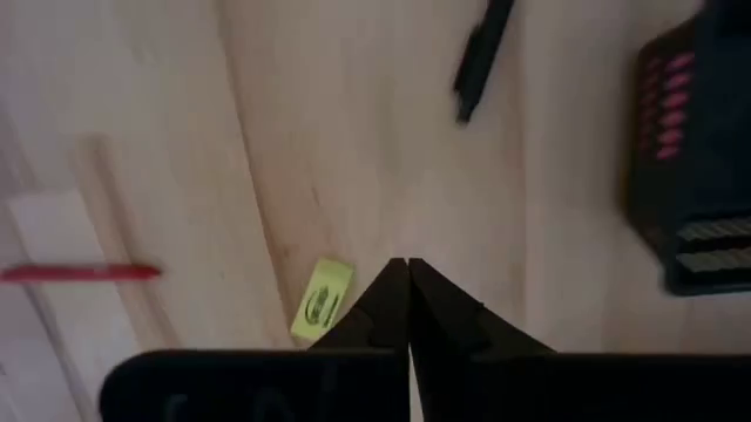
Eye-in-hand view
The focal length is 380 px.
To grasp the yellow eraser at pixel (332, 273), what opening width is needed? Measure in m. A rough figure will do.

About 0.02 meters

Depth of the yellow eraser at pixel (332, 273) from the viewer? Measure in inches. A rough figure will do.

About 8 inches

